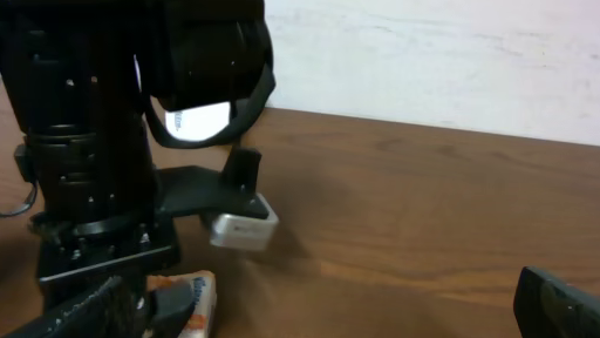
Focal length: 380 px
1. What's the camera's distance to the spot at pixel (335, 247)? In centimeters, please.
~34.9 centimeters
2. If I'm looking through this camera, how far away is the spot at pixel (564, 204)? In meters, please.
~0.410 meters
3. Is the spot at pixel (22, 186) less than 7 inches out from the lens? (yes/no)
No
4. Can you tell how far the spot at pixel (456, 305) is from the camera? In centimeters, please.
~29.4 centimeters
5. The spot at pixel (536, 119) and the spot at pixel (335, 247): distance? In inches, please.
~15.7 inches
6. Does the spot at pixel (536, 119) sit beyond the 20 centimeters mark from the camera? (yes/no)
Yes
